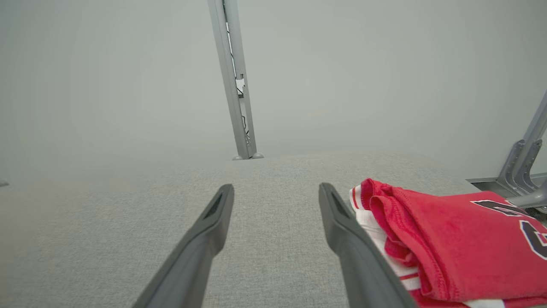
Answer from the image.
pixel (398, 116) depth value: 674 mm
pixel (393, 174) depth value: 351 mm
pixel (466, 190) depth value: 306 mm
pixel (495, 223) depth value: 198 mm
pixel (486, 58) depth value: 572 mm
